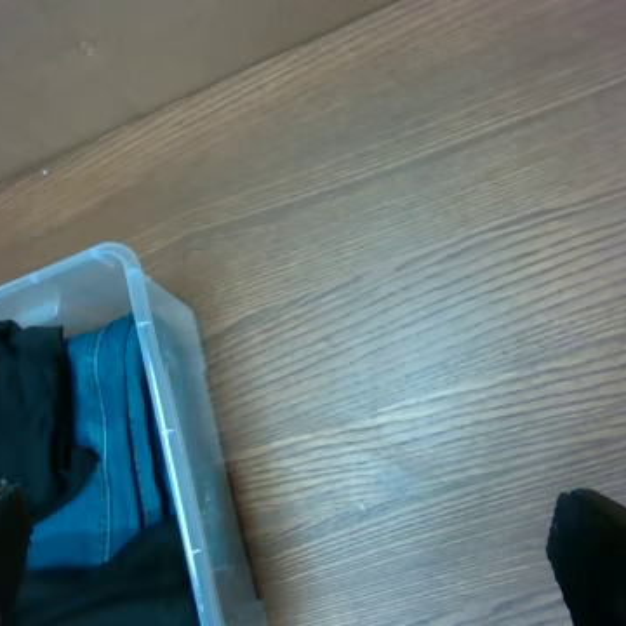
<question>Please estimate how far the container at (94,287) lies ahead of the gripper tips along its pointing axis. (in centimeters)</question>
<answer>36.0cm</answer>
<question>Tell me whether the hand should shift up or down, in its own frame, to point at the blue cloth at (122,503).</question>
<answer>down</answer>
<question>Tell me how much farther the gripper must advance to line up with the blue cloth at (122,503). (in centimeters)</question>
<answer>27.8cm</answer>
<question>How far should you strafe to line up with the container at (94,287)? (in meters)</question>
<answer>left: 0.163m</answer>
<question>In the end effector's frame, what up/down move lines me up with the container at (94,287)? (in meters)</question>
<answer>down: 0.105m</answer>
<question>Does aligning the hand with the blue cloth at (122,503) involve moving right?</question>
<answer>no</answer>
